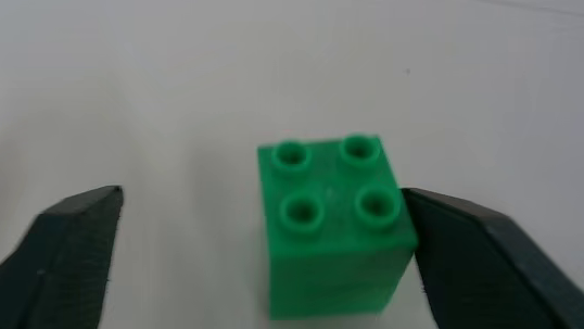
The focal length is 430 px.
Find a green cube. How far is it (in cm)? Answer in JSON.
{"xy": [332, 225], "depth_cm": 9.3}
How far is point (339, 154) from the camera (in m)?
0.103
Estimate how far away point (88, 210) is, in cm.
8.0
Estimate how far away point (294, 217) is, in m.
0.097
